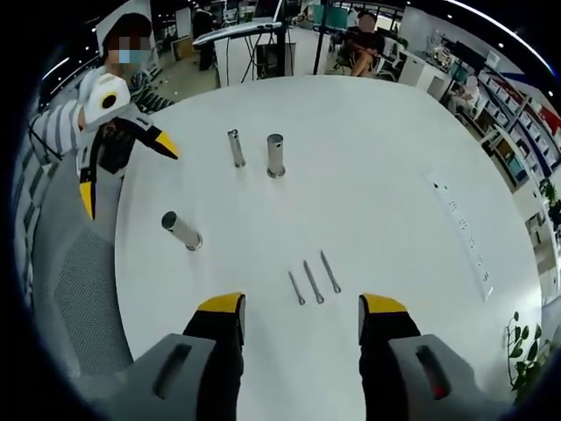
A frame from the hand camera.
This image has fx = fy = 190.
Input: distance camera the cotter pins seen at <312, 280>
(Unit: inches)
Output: roughly 7.8 inches
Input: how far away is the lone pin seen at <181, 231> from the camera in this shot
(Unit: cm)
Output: roughly 16.5 centimetres
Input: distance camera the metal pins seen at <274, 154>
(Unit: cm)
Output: roughly 22.3 centimetres
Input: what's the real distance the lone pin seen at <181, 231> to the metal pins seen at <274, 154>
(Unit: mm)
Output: roughly 142 millimetres
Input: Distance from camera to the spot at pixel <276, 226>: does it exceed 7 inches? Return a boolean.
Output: true
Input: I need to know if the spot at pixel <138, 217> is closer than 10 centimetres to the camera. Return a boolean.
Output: false
